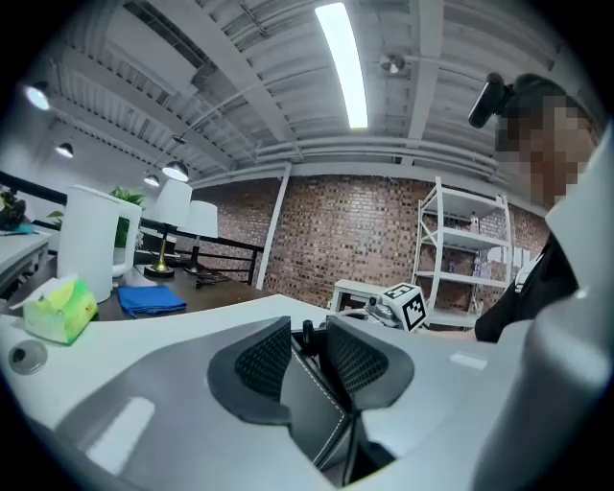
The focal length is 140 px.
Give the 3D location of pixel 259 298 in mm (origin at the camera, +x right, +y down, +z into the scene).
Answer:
(-180, 202, 517)

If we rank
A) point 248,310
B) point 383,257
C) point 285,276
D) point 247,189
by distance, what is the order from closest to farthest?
point 248,310, point 383,257, point 285,276, point 247,189

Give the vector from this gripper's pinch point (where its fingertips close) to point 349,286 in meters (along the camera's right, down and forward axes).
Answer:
(0.444, 0.379, 1.358)

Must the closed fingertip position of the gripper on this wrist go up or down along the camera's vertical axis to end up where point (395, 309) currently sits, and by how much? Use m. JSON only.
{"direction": "down", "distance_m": 0.055}

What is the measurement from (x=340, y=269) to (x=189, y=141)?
3798mm

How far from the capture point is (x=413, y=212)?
5.566 feet

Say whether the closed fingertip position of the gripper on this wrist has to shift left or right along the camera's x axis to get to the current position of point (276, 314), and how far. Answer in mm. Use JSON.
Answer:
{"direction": "left", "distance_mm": 101}

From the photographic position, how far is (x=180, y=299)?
0.299 m

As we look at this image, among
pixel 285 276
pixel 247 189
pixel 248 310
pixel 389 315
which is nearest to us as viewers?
pixel 389 315

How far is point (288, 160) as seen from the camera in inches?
99.91

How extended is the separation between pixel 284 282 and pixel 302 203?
131.6cm

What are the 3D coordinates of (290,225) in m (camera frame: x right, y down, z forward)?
(-0.275, -0.324, 2.360)

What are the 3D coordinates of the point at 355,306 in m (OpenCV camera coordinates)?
(0.553, 0.697, 1.537)

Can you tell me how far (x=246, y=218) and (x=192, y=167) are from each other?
2962 mm

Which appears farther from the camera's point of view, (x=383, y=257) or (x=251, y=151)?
(x=251, y=151)

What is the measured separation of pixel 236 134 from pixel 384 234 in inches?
126.49

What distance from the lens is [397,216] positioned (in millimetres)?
1777

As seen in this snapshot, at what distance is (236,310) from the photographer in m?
0.372

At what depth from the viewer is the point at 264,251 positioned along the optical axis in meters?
2.419

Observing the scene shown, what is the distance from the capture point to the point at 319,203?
2.226 m

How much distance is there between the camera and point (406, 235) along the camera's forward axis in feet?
5.588

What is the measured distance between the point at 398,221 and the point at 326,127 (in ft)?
5.896

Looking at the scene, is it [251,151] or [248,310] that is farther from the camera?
[251,151]

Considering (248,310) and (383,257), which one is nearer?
(248,310)

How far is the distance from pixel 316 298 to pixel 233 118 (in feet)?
10.931

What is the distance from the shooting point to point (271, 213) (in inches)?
101.10

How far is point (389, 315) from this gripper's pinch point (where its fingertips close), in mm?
184
